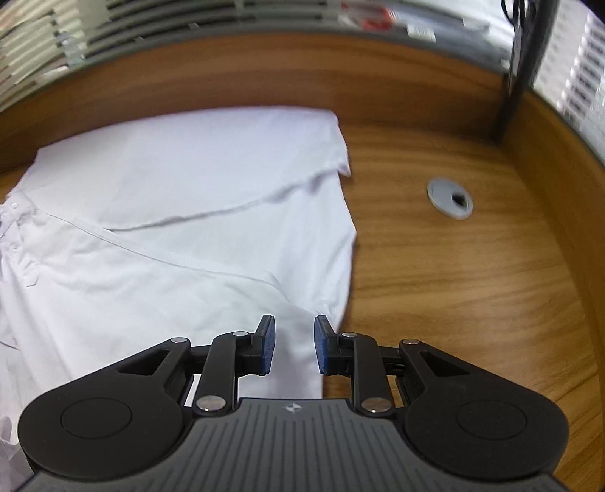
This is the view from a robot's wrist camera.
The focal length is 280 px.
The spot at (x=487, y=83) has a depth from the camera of 27.9 cm.
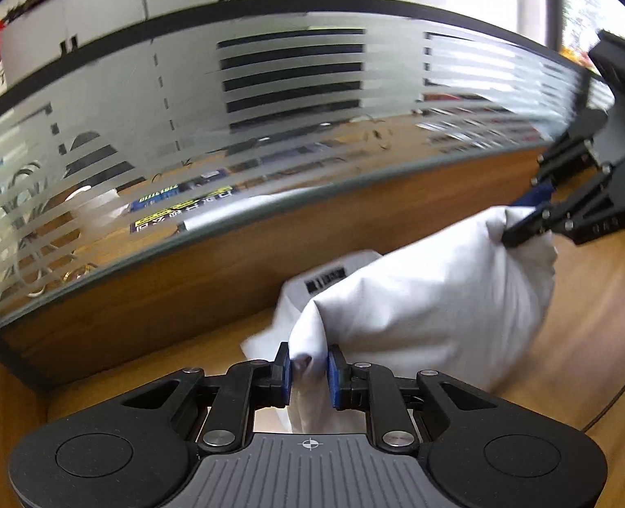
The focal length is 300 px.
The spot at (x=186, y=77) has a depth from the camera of 24.1 cm.
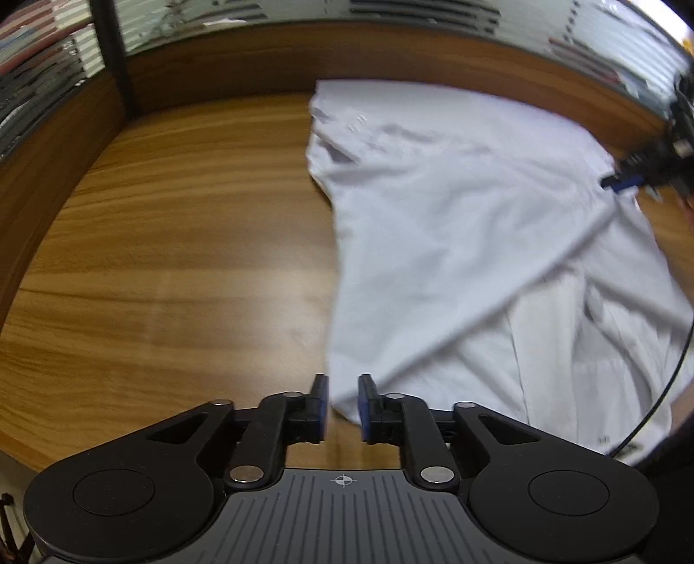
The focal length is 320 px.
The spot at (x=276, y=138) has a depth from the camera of 37.8 cm.
